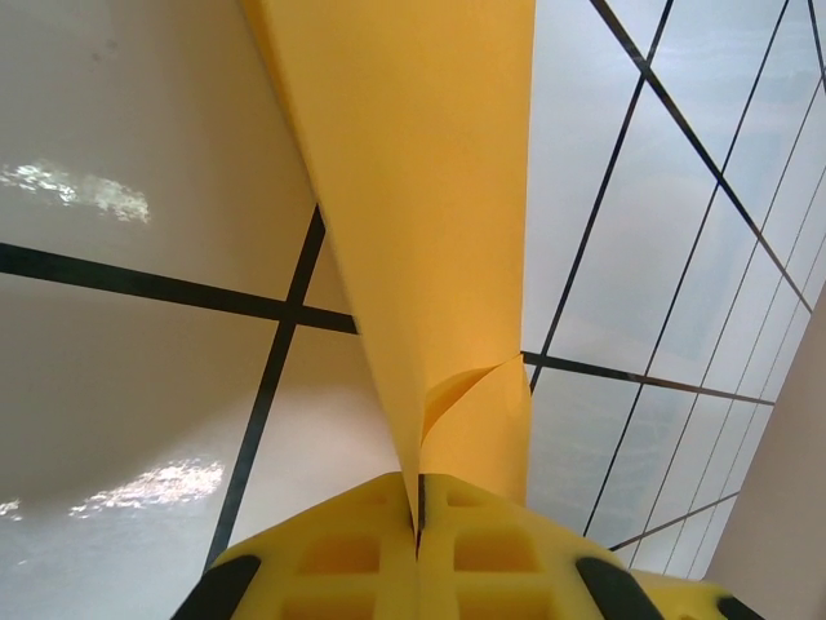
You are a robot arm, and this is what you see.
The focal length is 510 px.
(1) In the tool frame, what's the up-or-down component of the offset to the paper at [405, 93] from the tool axis?
A. 6.6 centimeters up B. 6.6 centimeters down
Solution: A
(2) How far to the side of the end effector does the paper at [405, 93] lie?
Solution: 0.3 centimeters left.
(3) What forward advance puts the fingertips level with the paper at [405, 93]?
A. 4.3 centimeters B. 43.9 centimeters C. 20.2 centimeters D. 9.3 centimeters
Solution: A
